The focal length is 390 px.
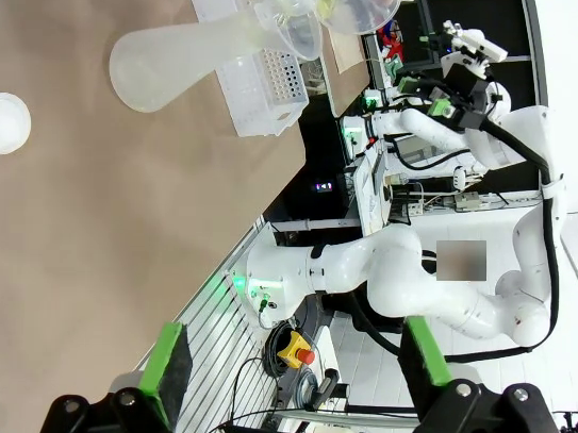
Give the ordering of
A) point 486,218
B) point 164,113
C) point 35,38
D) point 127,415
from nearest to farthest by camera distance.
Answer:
point 127,415 < point 35,38 < point 164,113 < point 486,218

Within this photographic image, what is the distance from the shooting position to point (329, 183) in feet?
9.33

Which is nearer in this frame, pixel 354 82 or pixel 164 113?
pixel 164 113

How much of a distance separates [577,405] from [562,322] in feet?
2.77

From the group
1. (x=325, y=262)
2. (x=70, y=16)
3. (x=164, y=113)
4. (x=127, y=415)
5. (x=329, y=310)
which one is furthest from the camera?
(x=329, y=310)

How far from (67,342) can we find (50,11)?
0.33 m

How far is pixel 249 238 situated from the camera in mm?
916

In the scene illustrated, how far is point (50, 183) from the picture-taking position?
1.026 feet

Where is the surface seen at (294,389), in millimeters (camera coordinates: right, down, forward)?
(13, 464, 961)

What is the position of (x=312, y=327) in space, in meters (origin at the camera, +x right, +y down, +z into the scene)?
(0.074, 0.353, 1.195)

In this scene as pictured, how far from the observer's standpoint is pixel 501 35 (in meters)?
3.94

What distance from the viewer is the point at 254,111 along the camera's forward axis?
611 mm

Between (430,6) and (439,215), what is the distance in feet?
8.91

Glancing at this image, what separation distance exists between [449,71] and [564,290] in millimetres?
3292

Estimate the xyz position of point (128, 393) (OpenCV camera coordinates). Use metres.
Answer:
(-0.047, 0.051, 0.098)

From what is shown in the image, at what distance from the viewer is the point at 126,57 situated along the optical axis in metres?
0.38

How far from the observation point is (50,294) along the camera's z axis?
30.1cm

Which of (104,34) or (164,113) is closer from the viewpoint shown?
(104,34)

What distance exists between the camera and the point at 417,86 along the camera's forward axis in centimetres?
54.4

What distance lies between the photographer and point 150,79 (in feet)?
1.28

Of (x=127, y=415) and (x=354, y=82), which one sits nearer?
(x=127, y=415)

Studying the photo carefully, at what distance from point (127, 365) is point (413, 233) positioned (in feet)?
2.14

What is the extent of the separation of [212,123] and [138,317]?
0.32 meters
